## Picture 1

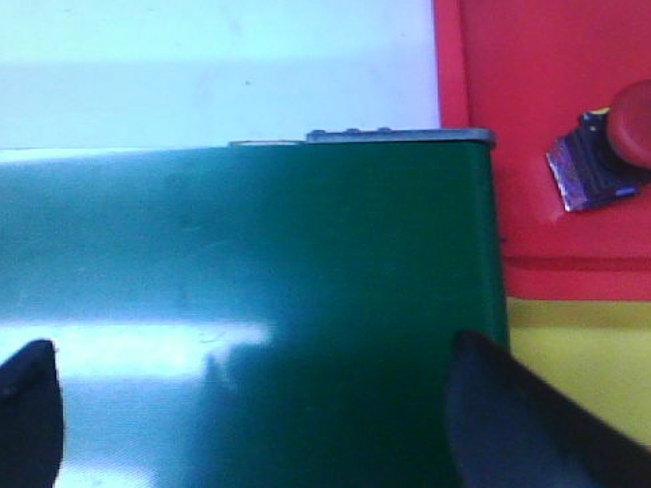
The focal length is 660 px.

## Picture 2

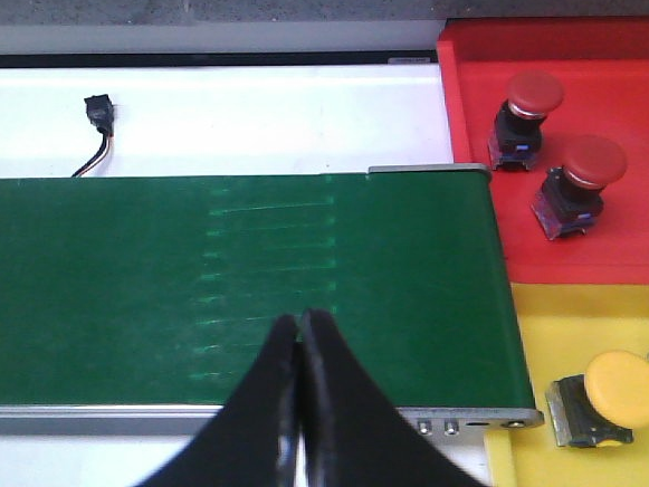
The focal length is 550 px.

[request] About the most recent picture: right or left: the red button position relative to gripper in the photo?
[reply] right
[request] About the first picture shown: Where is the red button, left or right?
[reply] right
